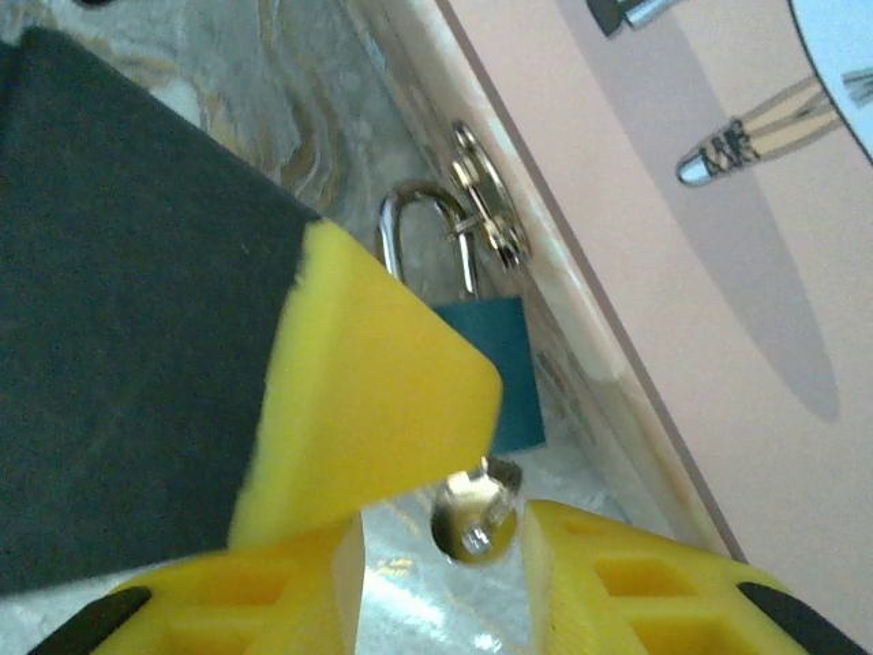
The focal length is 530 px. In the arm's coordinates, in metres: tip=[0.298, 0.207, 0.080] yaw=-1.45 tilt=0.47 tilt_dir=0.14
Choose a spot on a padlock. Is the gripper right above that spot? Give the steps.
Padlock: at (521, 393)
Spot straight below the gripper: (444, 529)
Gap right in the image ≈ 0.013 m
Gap up in the image ≈ 0.025 m
Image right, in the arm's axes = (cos(yaw), sin(yaw)) = (cos(-1.45), sin(-1.45)) = (0.121, -0.993)
Image up, in the arm's axes = (-sin(yaw), cos(yaw)) = (0.993, 0.121)
Move = gap right * image right + gap up * image up = 0.013 * (0.121, -0.993) + 0.025 * (0.993, 0.121) = (0.026, -0.010) m
New position = tip + move = (0.298, 0.207) + (0.026, -0.010) = (0.324, 0.197) m
Distance to move = sqrt(0.026^2 + (-0.010)^2) = 0.028 m
Lined up (within 0.02 m)? 0.028 >= 0.02, so no
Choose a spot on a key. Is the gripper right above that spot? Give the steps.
Key: at (476, 517)
Spot straight below the gripper: (444, 529)
Gap right in the image ≈ 0.005 m
Gap up in the image ≈ 0.003 m
Image right, in the arm's axes = (cos(yaw), sin(yaw)) = (cos(-1.45), sin(-1.45)) = (0.121, -0.993)
Image up, in the arm's axes = (-sin(yaw), cos(yaw)) = (0.993, 0.121)
Move = gap right * image right + gap up * image up = 0.005 * (0.121, -0.993) + 0.003 * (0.993, 0.121) = (0.004, -0.005) m
New position = tip + move = (0.298, 0.207) + (0.004, -0.005) = (0.302, 0.202) m
Distance to move = sqrt(0.004^2 + (-0.005)^2) = 0.006 m
Lined up (within 0.02 m)? 0.006 < 0.02, so yes
